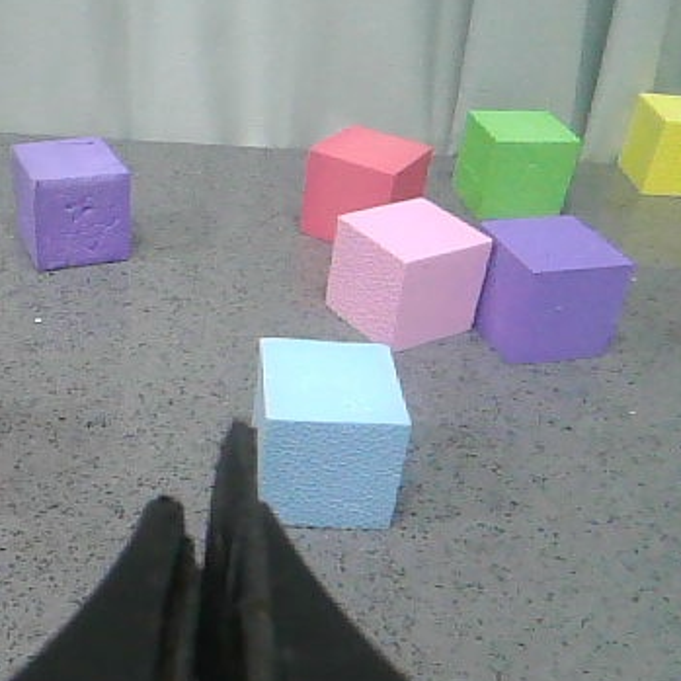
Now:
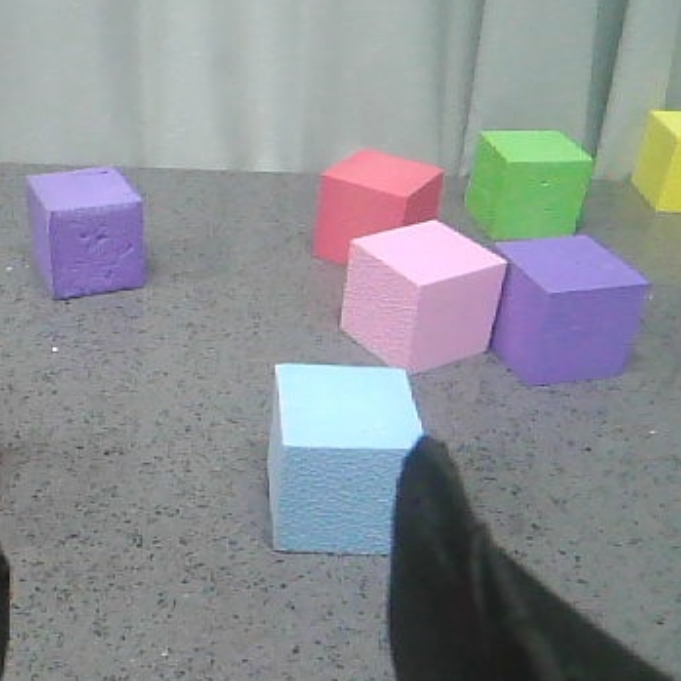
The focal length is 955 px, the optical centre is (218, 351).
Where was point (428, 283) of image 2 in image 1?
[414, 261]
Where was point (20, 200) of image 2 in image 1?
[5, 169]
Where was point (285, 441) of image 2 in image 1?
[269, 415]
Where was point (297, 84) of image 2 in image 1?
[287, 59]
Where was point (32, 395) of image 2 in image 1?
[14, 365]
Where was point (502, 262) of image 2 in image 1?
[488, 241]
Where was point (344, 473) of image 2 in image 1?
[326, 447]
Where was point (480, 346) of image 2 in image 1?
[465, 324]
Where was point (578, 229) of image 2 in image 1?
[564, 209]
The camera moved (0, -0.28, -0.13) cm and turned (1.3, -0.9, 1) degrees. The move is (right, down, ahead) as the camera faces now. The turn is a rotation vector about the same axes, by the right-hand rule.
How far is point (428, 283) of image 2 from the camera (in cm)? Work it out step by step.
In image 1: (414, 261)
Lens distortion: small
Without the rotation = (414, 261) rotated by (-1.3, 0.9, -1) degrees = (428, 279)
Disparity in y = 279 - 283 = -4 px, too small to triangulate
Depth by eye ≈ 50.3 cm
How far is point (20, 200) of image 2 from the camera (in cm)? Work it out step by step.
In image 1: (5, 169)
Lens distortion: small
Without the rotation = (5, 169) rotated by (-1.3, 0.9, -1) degrees = (19, 196)
Disparity in y = 196 - 200 = -4 px, too small to triangulate
Depth by eye ≈ 71.7 cm
